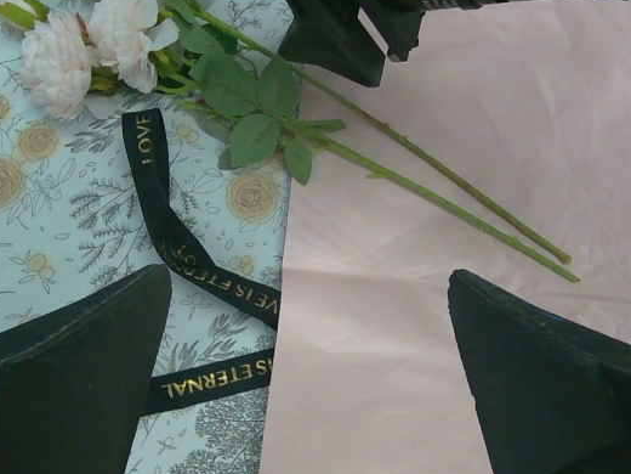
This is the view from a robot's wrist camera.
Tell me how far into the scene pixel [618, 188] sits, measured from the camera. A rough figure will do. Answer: It's roughly 397 mm from the lens.
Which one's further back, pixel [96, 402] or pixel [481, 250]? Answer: Pixel [481, 250] is farther.
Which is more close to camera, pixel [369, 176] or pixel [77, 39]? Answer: Pixel [77, 39] is closer.
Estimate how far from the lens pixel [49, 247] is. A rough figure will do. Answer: Approximately 332 mm.
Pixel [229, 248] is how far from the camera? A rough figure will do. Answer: Close to 348 mm.
